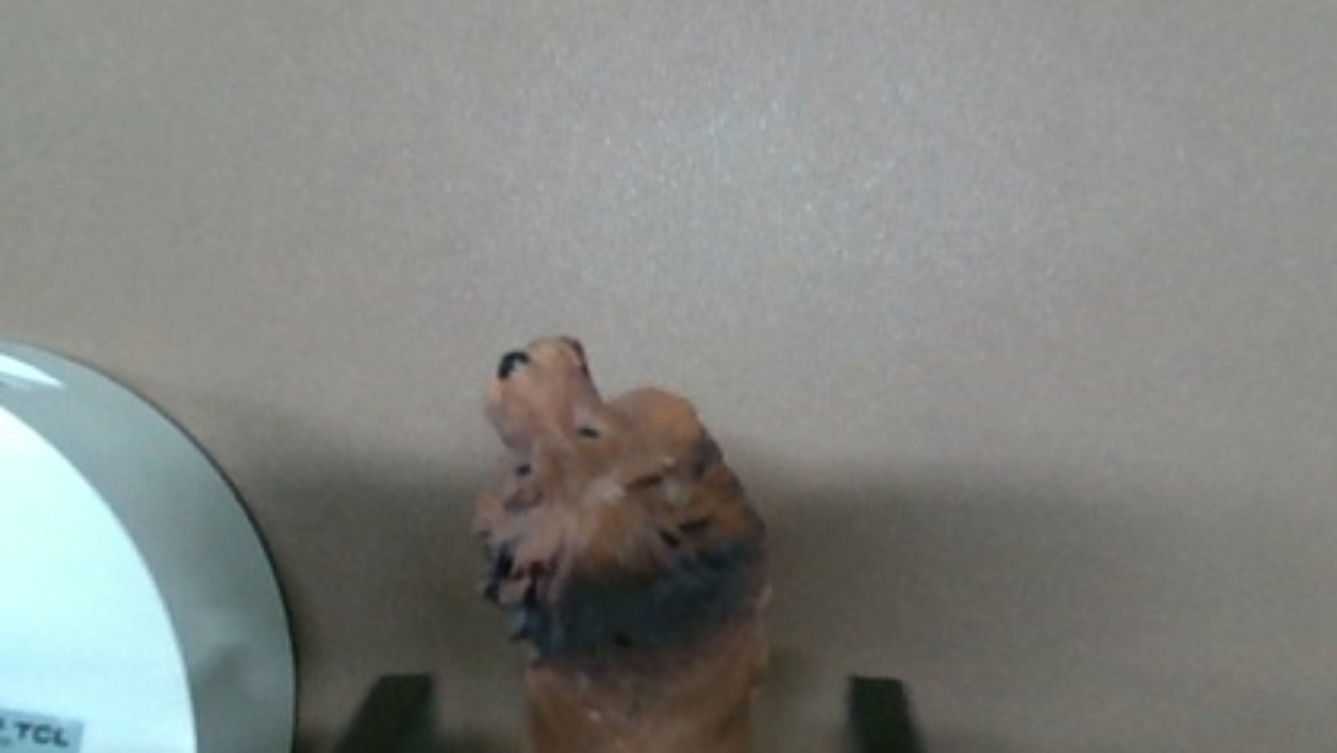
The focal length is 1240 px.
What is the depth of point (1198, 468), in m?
0.200
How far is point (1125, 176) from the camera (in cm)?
20.2
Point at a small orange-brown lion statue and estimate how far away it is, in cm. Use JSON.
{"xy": [624, 541], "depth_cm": 12.6}
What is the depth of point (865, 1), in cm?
20.4
